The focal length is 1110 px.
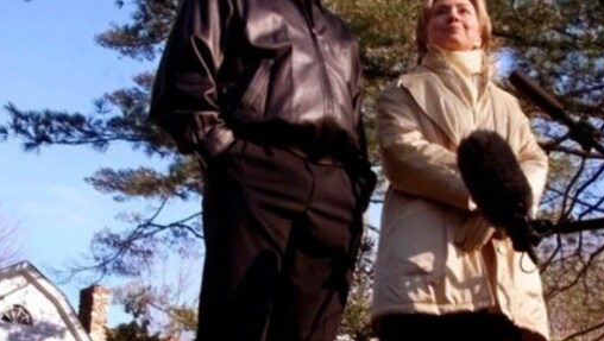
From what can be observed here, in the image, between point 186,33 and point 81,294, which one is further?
point 81,294

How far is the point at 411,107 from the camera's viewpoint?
110 inches

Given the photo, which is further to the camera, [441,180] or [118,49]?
[118,49]

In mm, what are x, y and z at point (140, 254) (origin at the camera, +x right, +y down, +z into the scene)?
(-1911, 1001, 13123)

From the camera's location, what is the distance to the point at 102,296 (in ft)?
78.2

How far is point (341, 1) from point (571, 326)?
392cm

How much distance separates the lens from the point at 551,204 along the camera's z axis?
32.0ft

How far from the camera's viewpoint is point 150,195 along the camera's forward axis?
13291 millimetres

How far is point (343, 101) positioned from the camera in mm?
2589

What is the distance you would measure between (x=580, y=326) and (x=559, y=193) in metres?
1.82

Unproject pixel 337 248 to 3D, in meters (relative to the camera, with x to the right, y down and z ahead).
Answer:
(0.08, 0.17, 2.45)

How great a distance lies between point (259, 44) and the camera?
8.23ft

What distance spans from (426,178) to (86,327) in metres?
22.1

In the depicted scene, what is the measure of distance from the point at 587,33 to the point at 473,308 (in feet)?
16.7

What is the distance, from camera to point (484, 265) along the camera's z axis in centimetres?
254

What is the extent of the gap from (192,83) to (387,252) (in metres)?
0.62

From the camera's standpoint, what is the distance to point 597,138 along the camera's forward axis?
2280 mm

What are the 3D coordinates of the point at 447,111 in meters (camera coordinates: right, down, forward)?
(0.36, -0.15, 2.76)

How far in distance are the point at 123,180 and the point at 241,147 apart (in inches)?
443

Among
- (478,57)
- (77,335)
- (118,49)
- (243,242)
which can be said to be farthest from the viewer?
(77,335)

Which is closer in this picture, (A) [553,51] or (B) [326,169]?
(B) [326,169]

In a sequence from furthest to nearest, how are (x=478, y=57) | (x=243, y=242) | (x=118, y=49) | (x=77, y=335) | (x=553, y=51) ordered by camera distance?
(x=77, y=335) > (x=118, y=49) > (x=553, y=51) > (x=478, y=57) > (x=243, y=242)

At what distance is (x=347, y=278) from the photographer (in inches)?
98.5
